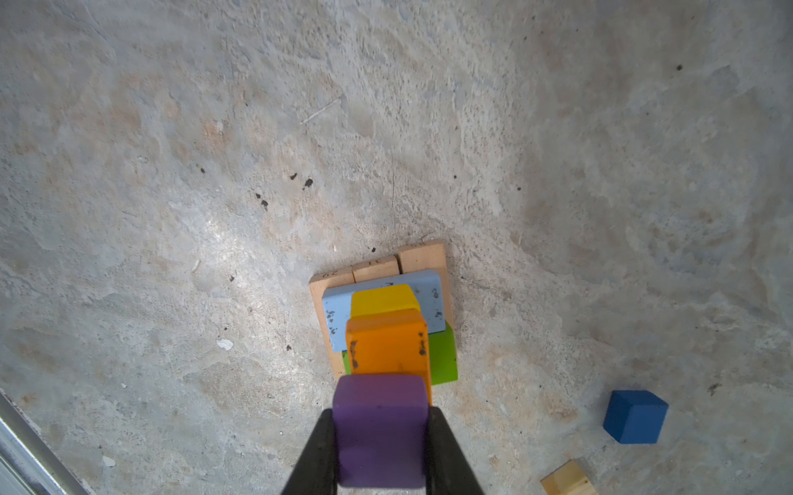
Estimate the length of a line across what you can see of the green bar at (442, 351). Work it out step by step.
Physical size ~ 2.8 cm
Edges: (441, 332), (445, 382)
Apparent size = sqrt((445 - 441)**2 + (382 - 332)**2) = 50 px
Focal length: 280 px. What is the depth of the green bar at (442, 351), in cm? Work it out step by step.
Distance = focal length * physical size / apparent size = 280 * 2.8 / 50 = 15.7 cm
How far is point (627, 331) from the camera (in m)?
0.191
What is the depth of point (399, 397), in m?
0.087
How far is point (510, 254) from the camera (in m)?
0.171
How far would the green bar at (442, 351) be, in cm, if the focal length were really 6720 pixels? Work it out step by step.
Distance = focal length * physical size / apparent size = 6720 * 2.8 / 50 = 376.3 cm
